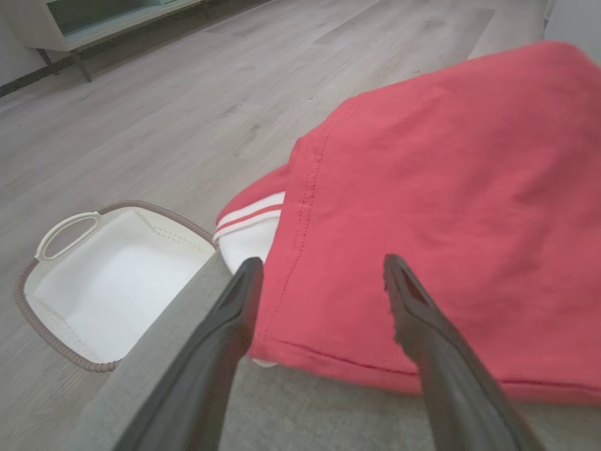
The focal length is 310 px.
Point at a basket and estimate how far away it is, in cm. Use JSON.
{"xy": [94, 290], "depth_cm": 50.2}
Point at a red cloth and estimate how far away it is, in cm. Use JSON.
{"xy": [476, 170], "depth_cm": 14.3}
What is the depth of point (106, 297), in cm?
48.9
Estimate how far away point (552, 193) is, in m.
0.134
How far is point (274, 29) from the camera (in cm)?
170.0
